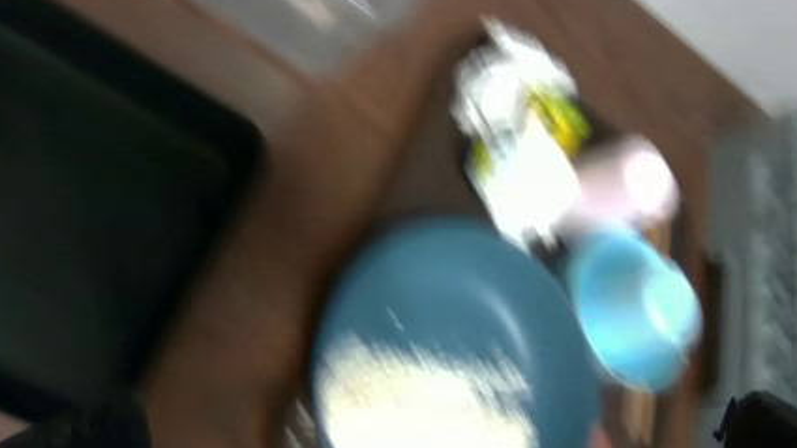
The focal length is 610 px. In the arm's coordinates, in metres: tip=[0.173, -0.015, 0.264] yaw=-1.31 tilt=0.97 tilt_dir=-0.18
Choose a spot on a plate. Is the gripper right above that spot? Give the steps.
Plate: pixel (460, 375)
Where the gripper would land: (146, 441)
Gap right in the image ≈ 0.187 m
Gap up in the image ≈ 0.046 m
Image right, in the arm's axes = (cos(yaw), sin(yaw)) = (cos(-1.31), sin(-1.31)) = (0.258, -0.966)
Image up, in the arm's axes = (-sin(yaw), cos(yaw)) = (0.966, 0.258)
Move = gap right × image right + gap up × image up = 0.187 × (0.258, -0.966) + 0.046 × (0.966, 0.258) = (0.093, -0.169) m
Goal = tip + move = (0.173, -0.015) + (0.093, -0.169) = (0.266, -0.184) m
Length of the move = √(0.093² + (-0.169)²) = 0.193 m
Lined up (within 0.02 m)? 0.193 ≥ 0.02, so no
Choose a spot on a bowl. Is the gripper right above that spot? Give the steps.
Bowl: pixel (636, 310)
Where the gripper would land: (146, 441)
Gap right in the image ≈ 0.287 m
Gap up in the image ≈ 0.090 m
Image right, in the arm's axes = (cos(yaw), sin(yaw)) = (cos(-1.31), sin(-1.31)) = (0.258, -0.966)
Image up, in the arm's axes = (-sin(yaw), cos(yaw)) = (0.966, 0.258)
Move = gap right × image right + gap up × image up = 0.287 × (0.258, -0.966) + 0.090 × (0.966, 0.258) = (0.161, -0.254) m
Goal = tip + move = (0.173, -0.015) + (0.161, -0.254) = (0.334, -0.269) m
Length of the move = √(0.161² + (-0.254)²) = 0.301 m
Lined up (within 0.02 m)? 0.301 ≥ 0.02, so no
